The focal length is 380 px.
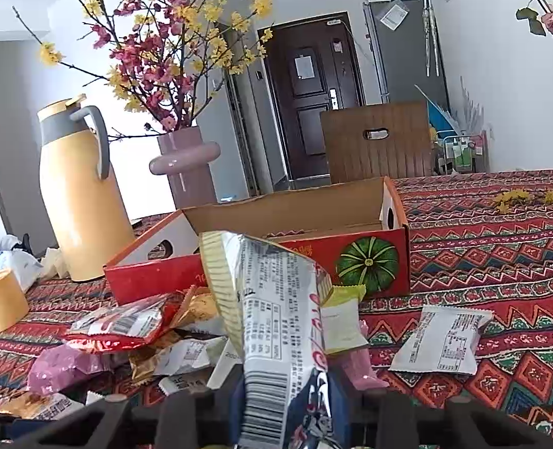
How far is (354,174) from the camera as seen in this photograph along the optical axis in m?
1.369

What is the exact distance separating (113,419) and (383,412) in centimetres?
6.4

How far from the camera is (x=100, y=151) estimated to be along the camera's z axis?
55.8cm

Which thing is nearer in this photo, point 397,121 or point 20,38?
point 397,121

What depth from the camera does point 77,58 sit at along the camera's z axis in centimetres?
301.8

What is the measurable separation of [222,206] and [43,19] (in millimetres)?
3807

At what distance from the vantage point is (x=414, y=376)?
23.8 cm

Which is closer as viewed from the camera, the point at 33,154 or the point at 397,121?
the point at 397,121

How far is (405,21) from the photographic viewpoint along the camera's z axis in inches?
107.82

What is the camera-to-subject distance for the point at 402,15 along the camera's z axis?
2.727 meters

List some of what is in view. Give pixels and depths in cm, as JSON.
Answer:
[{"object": "tall wrapper", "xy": [277, 323], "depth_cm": 13.0}]

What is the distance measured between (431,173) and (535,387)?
1178mm

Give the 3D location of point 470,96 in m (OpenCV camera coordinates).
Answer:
(1.196, -0.848, 2.115)

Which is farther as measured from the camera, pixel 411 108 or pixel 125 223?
pixel 411 108

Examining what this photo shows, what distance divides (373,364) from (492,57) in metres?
1.826

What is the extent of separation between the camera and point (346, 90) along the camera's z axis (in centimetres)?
471.0

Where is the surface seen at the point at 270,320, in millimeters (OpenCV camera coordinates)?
(-2, 33, 131)

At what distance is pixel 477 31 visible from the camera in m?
1.638
